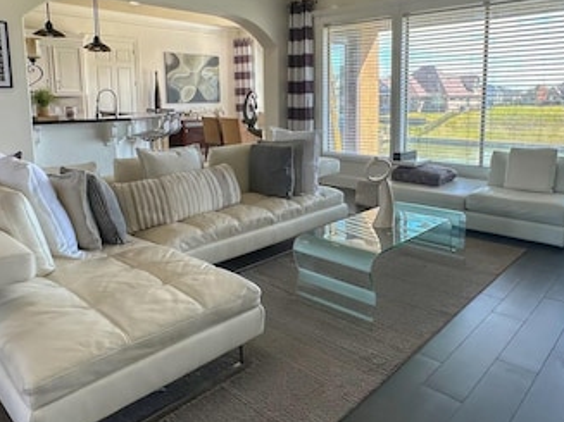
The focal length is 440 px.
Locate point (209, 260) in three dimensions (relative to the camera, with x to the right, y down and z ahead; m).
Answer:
(-0.47, 0.32, 3.20)

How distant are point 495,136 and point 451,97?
0.71 m

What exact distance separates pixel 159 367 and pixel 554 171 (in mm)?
3746

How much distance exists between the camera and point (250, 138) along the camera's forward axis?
317 inches

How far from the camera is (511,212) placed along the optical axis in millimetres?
3768

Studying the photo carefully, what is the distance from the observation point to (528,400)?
1960 mm

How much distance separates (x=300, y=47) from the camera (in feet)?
20.0

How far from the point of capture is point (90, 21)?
26.9 ft

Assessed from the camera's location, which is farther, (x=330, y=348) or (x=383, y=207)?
(x=383, y=207)

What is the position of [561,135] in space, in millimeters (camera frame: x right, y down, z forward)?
(2842, -775, 4132)

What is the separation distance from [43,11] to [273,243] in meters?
6.64

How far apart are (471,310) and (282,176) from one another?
189 centimetres

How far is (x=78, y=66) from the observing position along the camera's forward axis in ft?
27.2

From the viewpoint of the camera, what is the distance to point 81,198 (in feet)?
9.31

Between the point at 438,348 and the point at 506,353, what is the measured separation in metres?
0.34

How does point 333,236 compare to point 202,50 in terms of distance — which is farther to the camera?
point 202,50

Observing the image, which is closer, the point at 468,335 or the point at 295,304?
the point at 468,335

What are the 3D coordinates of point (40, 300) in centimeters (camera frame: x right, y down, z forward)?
(-100, 36, 207)

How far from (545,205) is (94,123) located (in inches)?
202

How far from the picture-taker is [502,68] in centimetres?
443

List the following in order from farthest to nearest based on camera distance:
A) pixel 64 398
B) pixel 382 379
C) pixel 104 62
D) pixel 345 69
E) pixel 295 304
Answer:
pixel 104 62 → pixel 345 69 → pixel 295 304 → pixel 382 379 → pixel 64 398

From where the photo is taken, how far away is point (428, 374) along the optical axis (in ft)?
7.16

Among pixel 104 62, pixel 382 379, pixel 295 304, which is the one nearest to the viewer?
pixel 382 379
